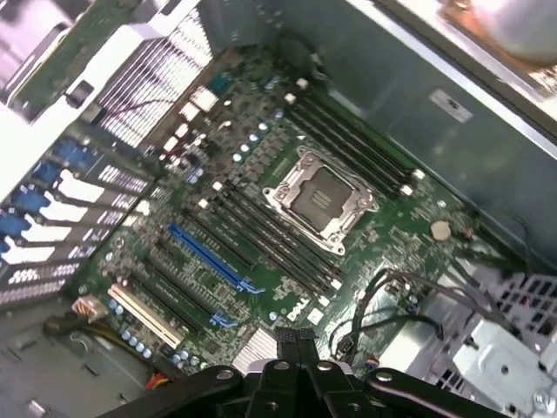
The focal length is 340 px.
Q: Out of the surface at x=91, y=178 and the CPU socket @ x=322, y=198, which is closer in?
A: surface at x=91, y=178
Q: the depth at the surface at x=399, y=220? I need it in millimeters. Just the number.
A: 349
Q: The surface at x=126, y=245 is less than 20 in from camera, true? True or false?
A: True
